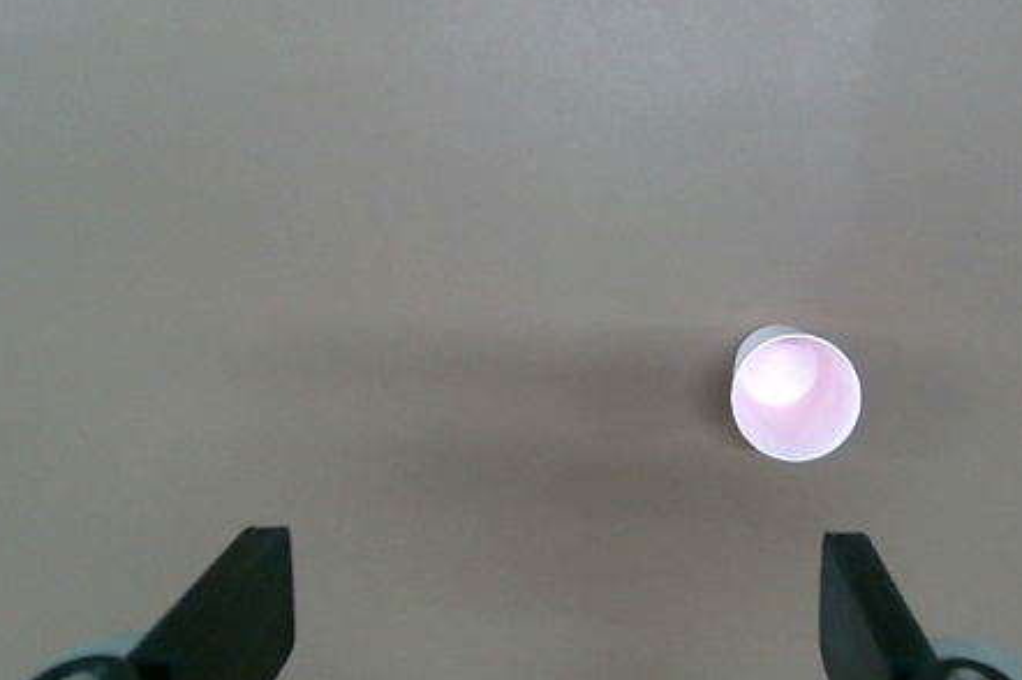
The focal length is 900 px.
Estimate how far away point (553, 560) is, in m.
0.62
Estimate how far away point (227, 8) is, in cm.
59.6
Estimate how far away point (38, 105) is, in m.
0.60
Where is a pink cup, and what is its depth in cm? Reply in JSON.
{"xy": [798, 389], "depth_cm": 60.9}
